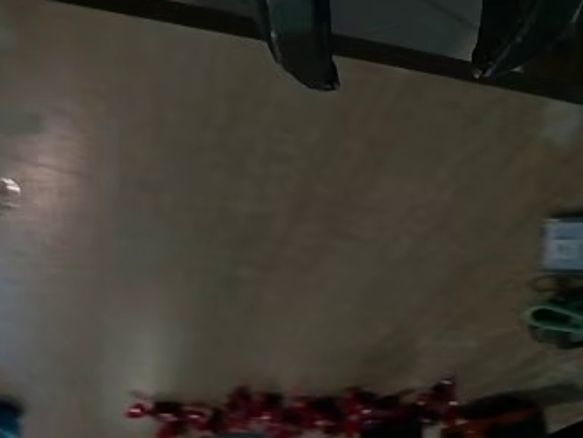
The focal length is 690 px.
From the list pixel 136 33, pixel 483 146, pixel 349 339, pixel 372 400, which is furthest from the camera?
pixel 372 400

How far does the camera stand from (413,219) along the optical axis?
303mm

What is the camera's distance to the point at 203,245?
12.95 inches

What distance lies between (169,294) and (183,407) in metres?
0.235

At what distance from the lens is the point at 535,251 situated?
0.330 metres

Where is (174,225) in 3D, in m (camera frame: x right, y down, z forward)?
(-0.050, 0.002, 0.312)

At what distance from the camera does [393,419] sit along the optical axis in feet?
1.947

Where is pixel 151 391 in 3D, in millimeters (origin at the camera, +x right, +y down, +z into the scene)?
(-103, 129, 551)

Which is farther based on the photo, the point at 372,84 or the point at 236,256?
the point at 236,256

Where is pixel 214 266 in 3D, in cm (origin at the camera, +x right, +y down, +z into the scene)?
(-3.6, 2.2, 34.8)

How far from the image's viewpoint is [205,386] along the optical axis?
1.762 ft

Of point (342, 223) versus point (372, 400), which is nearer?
point (342, 223)

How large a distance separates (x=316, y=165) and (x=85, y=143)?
8.4 cm

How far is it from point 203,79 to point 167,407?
413 mm

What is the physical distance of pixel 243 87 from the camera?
22.8cm

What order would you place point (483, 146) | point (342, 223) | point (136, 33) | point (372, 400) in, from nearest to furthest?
point (136, 33) → point (483, 146) → point (342, 223) → point (372, 400)

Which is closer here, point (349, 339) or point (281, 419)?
point (349, 339)

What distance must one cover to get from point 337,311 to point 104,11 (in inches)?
9.53

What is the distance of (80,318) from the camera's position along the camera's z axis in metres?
0.413

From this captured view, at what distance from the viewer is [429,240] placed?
0.322 m

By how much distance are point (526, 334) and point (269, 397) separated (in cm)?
21.6

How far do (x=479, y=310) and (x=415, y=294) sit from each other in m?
0.045

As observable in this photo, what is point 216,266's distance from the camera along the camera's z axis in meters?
0.348
